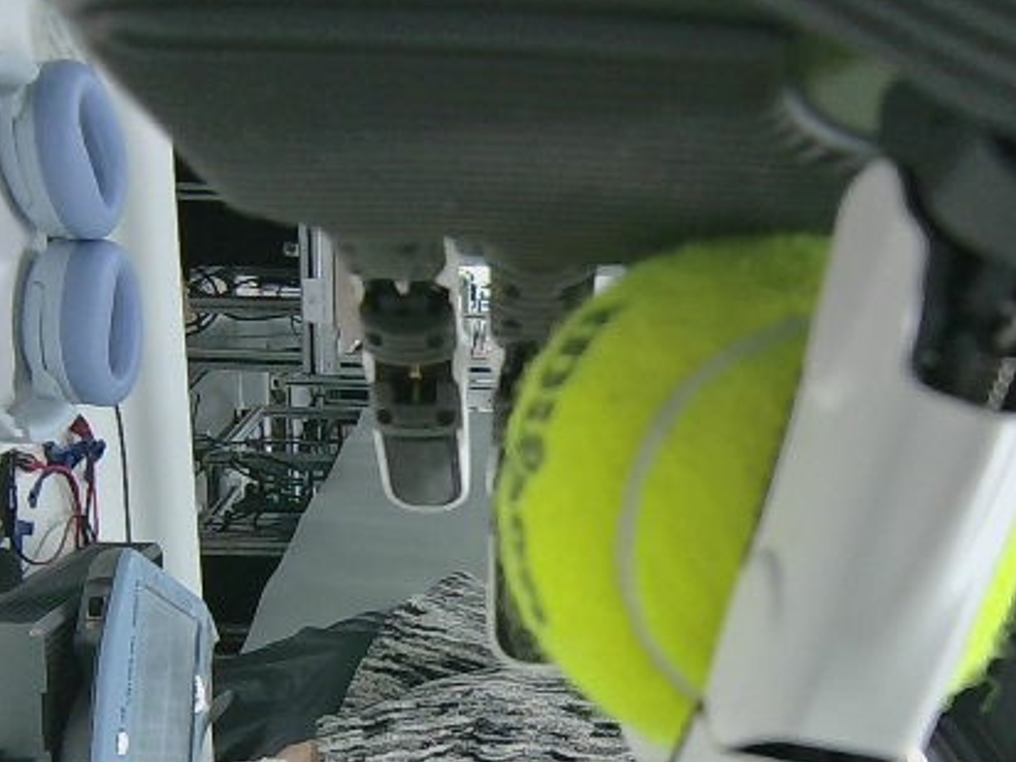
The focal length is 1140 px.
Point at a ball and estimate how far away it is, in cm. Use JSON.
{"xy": [743, 494], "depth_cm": 9.9}
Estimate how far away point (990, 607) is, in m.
0.107
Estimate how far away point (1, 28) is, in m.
0.654
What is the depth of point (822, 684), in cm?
9.1
